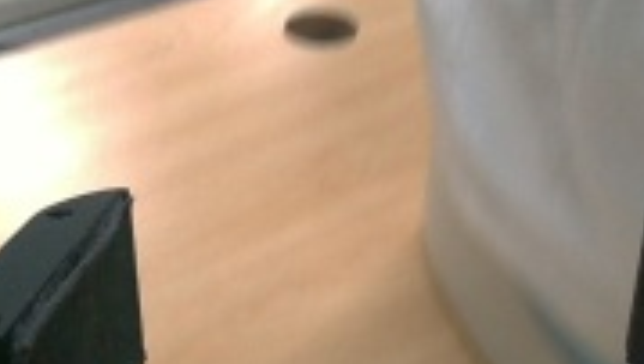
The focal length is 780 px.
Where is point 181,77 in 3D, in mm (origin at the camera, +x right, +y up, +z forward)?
(-83, 61, 474)

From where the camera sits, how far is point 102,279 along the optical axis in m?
0.09

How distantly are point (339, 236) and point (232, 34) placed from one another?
20.2cm

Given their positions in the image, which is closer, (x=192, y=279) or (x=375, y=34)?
(x=192, y=279)

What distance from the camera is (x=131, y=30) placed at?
0.52 metres

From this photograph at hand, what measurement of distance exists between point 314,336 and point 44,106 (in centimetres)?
22.4

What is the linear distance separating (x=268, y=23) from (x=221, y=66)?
0.205 feet

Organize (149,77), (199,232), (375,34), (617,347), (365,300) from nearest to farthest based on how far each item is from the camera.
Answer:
(617,347)
(365,300)
(199,232)
(149,77)
(375,34)

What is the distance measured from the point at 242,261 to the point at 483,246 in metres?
0.12

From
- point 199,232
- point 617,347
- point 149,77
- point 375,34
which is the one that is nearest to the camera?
point 617,347

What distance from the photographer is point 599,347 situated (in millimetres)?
229

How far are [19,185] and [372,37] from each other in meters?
0.24

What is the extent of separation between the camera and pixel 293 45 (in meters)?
0.51

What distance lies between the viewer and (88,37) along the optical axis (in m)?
0.51

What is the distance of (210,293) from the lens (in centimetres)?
33.8

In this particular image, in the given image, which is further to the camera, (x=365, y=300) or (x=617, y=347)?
(x=365, y=300)

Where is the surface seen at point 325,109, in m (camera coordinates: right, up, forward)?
(0.002, 0.040, 0.452)

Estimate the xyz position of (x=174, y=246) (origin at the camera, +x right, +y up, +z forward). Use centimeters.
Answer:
(-6.8, -3.0, 36.0)

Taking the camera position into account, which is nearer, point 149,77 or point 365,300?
point 365,300

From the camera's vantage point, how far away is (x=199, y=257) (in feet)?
1.16

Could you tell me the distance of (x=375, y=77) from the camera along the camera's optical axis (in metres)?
0.48

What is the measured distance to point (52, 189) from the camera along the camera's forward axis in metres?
0.39

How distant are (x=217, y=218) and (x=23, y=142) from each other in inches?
4.81
